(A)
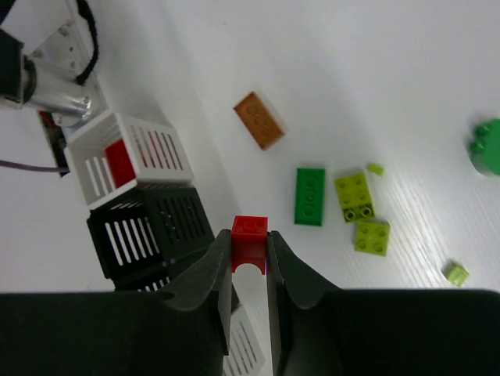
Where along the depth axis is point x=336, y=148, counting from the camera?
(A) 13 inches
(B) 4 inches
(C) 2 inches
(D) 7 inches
A
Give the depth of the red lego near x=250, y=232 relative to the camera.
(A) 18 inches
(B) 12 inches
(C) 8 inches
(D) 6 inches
D
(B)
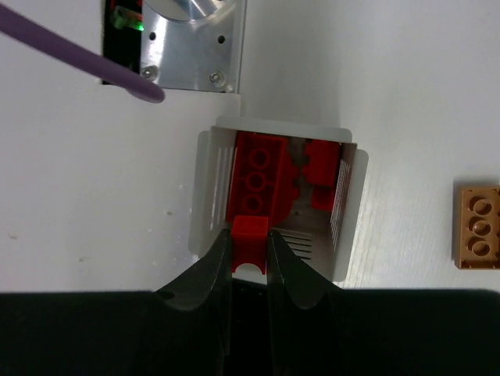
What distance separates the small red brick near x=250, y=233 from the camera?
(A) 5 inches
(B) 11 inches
A
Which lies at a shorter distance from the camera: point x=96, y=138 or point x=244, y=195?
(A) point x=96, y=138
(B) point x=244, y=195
B
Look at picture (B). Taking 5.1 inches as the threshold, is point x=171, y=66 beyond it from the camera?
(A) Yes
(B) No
A
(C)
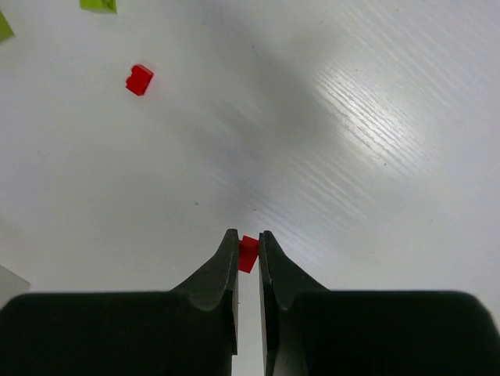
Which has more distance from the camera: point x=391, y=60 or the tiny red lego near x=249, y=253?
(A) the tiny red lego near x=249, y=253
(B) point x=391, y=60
B
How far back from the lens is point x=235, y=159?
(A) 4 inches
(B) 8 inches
B
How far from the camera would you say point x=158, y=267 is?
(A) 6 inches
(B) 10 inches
B
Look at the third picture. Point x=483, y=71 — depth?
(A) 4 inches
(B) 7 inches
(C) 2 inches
B
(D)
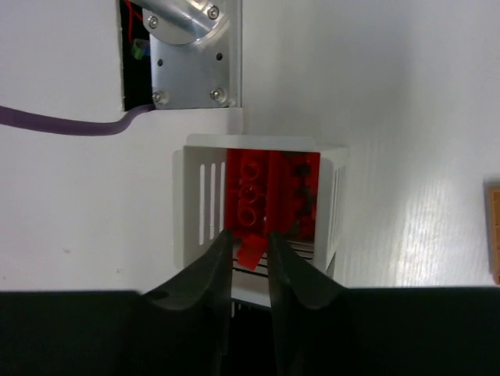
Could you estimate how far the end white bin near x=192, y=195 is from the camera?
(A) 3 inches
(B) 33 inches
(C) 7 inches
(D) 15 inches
C
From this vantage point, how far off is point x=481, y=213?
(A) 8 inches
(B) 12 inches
A
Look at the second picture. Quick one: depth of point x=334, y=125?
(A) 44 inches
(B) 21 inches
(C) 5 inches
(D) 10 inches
D
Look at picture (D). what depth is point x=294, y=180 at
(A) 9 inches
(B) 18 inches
A
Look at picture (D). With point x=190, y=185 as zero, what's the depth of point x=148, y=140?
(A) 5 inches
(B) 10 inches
A
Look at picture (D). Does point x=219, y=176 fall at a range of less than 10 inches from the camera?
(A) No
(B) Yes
B
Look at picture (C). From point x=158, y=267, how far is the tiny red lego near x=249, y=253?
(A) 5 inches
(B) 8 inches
A
